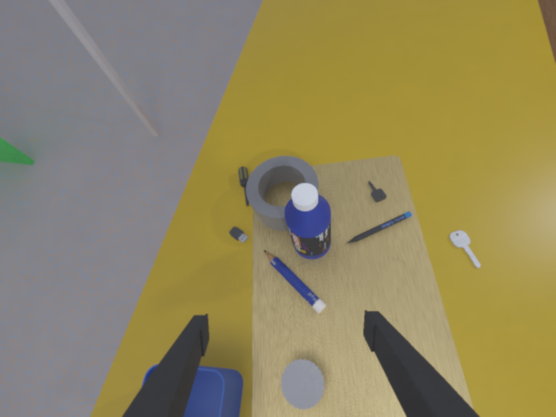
At what distance from the camera does the key at column 377, row 193 appear in mm? Answer: 485
How far does the camera sit from the USB stick at column 238, row 234 in mm? Answer: 483
the depth at the bin at column 212, row 392 in mm? Answer: 389
Who is nearer to the camera, the surface at column 112, row 194 or the pen at column 380, row 227? Answer: pen at column 380, row 227
Quick one: the marker at column 296, row 282 or the cap at column 302, row 384, which is farther out from the camera? Answer: marker
Tell me whether the bottle at column 308, row 221 is closer to the camera than the surface at column 185, row 112. Return a boolean. Answer: true
